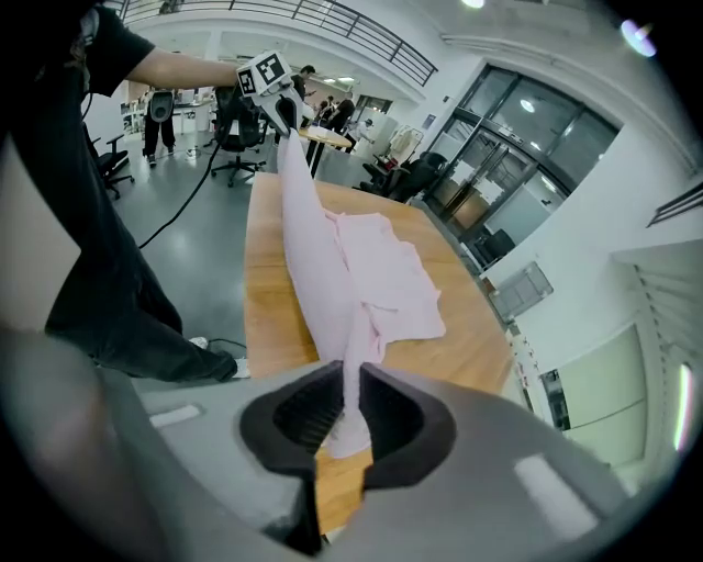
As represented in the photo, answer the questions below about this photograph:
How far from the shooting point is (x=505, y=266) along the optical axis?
2514 mm

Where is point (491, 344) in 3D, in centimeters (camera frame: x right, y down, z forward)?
(56.4, 25.6, 53.5)

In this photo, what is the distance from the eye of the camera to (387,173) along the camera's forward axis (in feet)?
4.87

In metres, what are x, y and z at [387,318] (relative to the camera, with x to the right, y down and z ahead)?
(0.078, 0.086, 0.373)

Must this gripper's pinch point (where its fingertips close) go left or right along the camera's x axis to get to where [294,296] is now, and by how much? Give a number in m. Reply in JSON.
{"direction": "left", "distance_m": 0.111}

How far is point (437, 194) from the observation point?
3.89 m

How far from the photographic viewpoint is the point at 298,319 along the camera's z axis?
0.984 feet

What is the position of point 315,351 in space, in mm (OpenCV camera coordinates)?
(-67, 126, 279)

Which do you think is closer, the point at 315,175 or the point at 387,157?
the point at 315,175

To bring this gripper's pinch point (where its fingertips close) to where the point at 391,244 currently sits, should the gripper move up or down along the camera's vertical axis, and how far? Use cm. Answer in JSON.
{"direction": "up", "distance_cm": 18.4}

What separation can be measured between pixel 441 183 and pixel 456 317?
4674mm

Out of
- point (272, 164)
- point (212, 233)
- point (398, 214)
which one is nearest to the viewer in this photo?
point (398, 214)

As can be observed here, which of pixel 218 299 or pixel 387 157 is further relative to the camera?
pixel 387 157

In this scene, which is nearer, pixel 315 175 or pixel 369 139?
pixel 315 175

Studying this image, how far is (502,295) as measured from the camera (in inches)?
97.84

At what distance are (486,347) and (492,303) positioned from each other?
3058 millimetres

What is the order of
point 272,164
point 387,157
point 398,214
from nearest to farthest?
point 398,214, point 272,164, point 387,157

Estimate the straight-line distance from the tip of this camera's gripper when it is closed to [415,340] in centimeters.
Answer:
34.1

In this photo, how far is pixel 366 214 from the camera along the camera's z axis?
1.960ft

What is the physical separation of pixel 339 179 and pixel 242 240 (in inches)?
95.28

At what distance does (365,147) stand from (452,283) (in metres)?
6.22

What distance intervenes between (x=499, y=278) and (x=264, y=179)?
151.15 inches

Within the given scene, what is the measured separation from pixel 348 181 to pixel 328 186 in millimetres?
2749

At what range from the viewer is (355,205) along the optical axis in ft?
2.17

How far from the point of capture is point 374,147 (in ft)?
15.43

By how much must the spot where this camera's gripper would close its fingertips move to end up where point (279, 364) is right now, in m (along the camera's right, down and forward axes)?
(-0.115, 0.085, 0.137)

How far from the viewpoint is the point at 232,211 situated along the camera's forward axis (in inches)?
52.86
